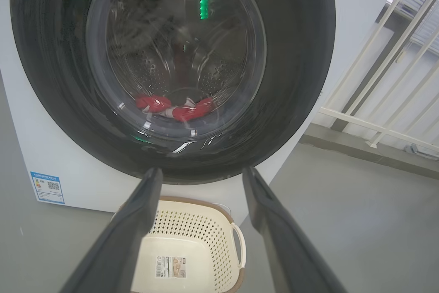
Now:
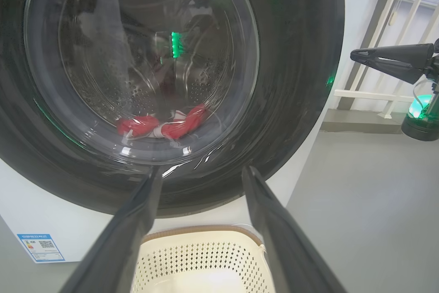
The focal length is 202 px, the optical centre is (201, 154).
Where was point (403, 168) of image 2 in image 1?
[373, 193]
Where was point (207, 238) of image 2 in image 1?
[189, 210]
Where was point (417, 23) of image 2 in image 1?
[421, 66]
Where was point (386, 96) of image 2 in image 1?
[376, 127]
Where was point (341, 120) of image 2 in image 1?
[331, 139]
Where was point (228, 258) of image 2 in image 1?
[203, 231]
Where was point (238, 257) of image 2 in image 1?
[211, 231]
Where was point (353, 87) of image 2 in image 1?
[348, 112]
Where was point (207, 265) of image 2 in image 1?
[184, 233]
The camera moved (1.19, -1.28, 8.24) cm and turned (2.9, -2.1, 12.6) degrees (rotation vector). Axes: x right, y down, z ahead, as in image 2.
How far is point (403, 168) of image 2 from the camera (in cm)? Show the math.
In image 1: (373, 193)
Lens distortion: too large to triangulate
Estimated depth ≈ 101.9 cm
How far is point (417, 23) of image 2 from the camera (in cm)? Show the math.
In image 1: (421, 66)
Lens distortion: too large to triangulate
Estimated depth ≈ 111.2 cm
